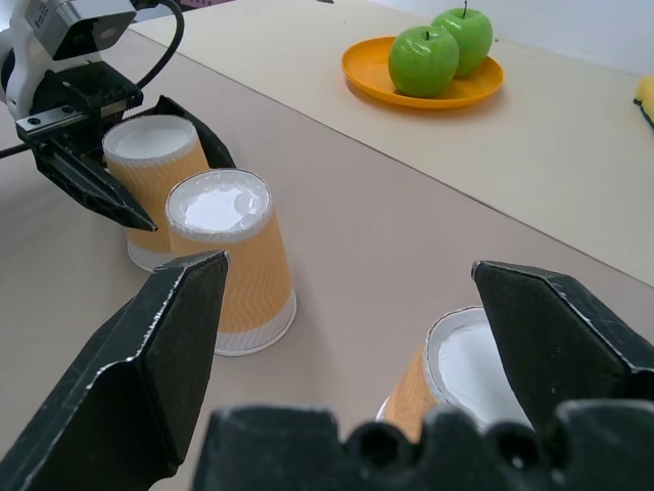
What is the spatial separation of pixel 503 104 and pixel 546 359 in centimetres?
48.3

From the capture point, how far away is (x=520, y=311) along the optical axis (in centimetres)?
8.3

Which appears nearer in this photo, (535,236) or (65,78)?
(65,78)

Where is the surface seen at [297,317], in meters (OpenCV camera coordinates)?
(-0.015, 0.047, 0.261)

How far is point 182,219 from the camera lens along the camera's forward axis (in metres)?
0.199

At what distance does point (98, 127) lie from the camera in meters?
0.257

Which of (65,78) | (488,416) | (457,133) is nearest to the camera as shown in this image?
(488,416)

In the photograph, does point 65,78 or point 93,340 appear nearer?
point 93,340

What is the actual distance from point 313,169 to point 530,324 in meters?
0.316

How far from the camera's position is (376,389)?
227 mm

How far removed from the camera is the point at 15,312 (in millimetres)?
257

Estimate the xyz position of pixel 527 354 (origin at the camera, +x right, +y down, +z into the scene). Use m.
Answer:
(0.041, 0.022, 0.080)

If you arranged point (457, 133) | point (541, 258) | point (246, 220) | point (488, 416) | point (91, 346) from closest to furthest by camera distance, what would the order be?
point (91, 346), point (488, 416), point (246, 220), point (541, 258), point (457, 133)

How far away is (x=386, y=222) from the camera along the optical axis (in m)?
0.328

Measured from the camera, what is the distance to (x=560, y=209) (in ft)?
1.130

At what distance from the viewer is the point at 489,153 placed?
406mm

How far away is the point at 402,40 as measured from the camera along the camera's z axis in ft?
1.450

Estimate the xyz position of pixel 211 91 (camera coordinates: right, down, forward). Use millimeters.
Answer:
(-136, -188, 497)

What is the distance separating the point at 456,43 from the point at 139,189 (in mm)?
392

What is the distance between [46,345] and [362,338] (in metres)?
0.191

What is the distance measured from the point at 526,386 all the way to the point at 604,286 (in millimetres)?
257

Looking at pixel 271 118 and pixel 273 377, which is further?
pixel 271 118

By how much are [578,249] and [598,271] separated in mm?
24
